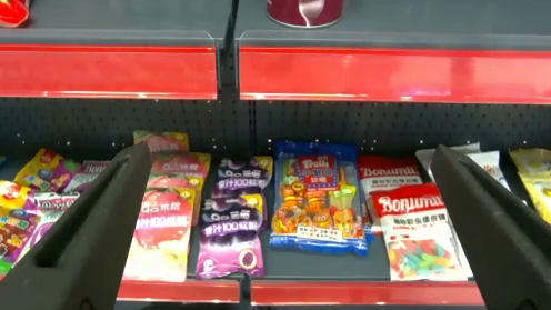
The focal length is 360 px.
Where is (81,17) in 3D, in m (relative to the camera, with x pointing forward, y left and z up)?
(0.297, 0.160, 0.113)

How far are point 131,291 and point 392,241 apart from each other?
42.6cm

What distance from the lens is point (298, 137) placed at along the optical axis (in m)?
0.728

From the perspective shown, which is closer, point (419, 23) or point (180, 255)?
point (419, 23)

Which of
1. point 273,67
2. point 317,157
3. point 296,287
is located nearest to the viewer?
point 273,67

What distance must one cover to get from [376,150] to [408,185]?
123 mm

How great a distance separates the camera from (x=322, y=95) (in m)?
0.284

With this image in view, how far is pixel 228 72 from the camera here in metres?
0.288

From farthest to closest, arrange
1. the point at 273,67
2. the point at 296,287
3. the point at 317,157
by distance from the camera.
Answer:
1. the point at 317,157
2. the point at 296,287
3. the point at 273,67

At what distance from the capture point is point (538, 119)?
28.65 inches

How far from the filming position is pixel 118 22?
288 millimetres

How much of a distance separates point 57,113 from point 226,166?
0.354 meters

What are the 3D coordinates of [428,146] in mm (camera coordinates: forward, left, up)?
(762, -317, 18)

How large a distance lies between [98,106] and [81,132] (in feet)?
0.263

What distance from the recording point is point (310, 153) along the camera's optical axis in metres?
0.699

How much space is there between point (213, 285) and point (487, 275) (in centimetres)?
49.9

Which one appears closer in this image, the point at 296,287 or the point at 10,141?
the point at 296,287

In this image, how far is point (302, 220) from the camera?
0.595 meters

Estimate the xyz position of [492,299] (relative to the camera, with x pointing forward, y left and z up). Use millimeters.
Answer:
(100, -60, -40)

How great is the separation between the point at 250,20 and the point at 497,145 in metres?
0.679

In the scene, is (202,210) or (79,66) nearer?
(79,66)

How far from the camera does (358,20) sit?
30.3cm

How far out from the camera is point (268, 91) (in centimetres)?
28.1
